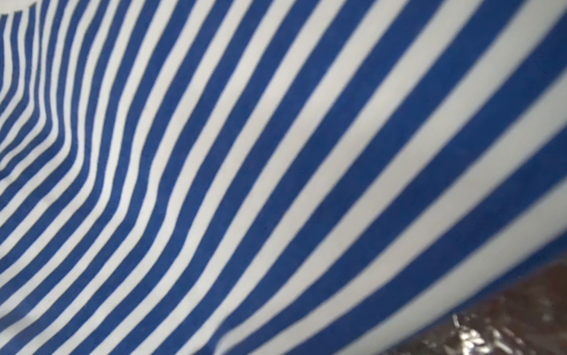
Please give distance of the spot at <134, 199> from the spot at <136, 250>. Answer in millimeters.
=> Approx. 15 millimeters
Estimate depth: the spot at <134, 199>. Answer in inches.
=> Approx. 4.1 inches
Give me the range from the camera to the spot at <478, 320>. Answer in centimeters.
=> Approx. 10.4 centimeters
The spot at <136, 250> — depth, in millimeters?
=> Approx. 102 millimeters
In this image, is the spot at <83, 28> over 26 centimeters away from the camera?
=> No
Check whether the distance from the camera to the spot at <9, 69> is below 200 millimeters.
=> Yes
